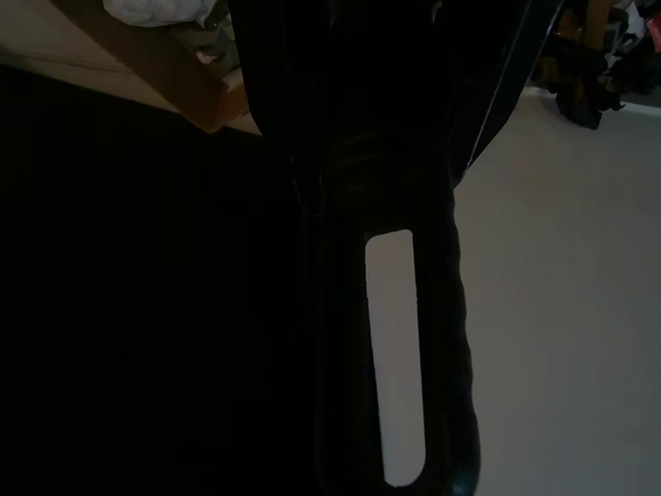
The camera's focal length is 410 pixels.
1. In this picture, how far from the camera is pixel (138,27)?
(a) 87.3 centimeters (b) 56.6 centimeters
b
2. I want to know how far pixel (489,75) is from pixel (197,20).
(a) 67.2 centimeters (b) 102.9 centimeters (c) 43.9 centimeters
a
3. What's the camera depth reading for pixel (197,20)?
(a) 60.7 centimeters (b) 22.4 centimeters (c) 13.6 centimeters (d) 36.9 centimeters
a
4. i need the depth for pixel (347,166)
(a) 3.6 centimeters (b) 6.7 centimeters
b
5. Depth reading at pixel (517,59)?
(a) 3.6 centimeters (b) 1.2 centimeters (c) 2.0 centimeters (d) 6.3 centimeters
d
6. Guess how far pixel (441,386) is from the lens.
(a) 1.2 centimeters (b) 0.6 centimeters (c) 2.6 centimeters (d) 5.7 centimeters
d
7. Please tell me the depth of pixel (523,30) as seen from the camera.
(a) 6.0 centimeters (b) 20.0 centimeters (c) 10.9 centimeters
a
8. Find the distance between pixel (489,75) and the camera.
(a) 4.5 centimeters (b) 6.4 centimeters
b
